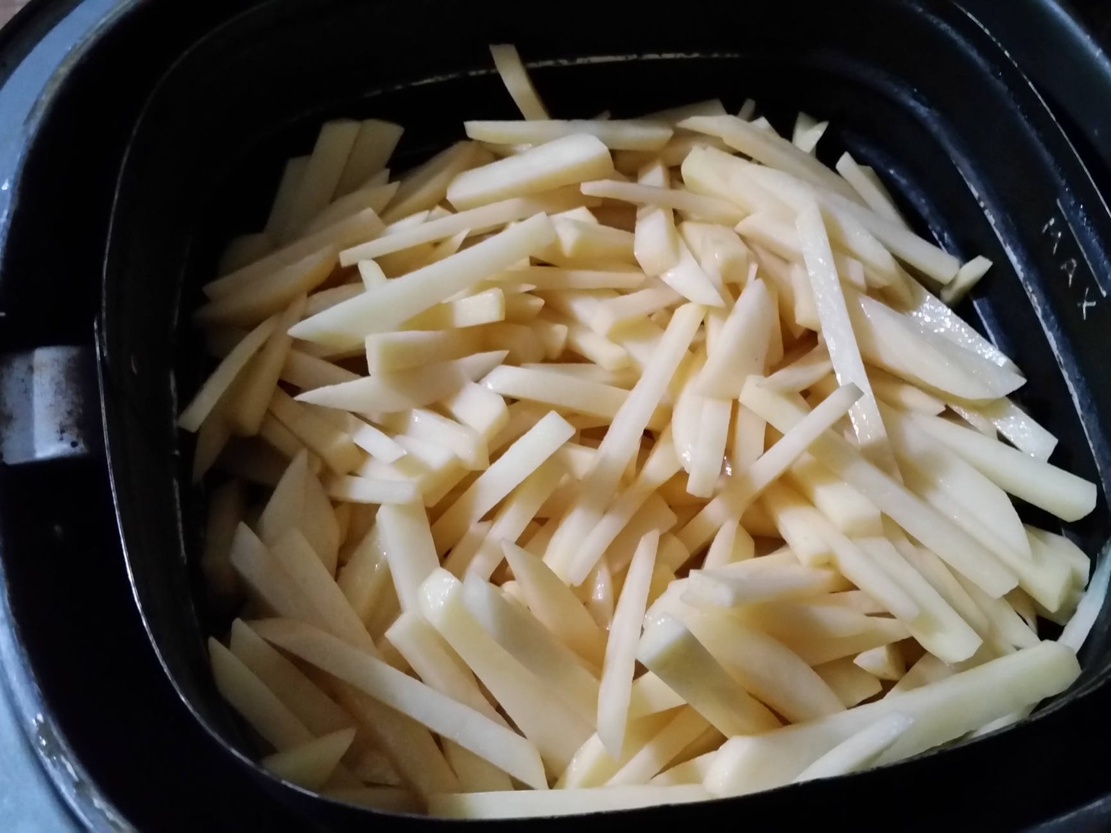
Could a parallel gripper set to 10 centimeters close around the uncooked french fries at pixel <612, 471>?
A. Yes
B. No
B

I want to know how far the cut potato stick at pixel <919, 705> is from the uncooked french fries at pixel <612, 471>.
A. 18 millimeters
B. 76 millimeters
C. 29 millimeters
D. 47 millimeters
B

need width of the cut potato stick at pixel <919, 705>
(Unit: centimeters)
1.1 centimeters

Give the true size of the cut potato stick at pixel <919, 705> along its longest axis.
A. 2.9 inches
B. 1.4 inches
A

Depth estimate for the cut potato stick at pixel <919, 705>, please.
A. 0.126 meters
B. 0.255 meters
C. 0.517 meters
B

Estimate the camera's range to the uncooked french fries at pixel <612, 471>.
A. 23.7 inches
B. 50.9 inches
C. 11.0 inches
C

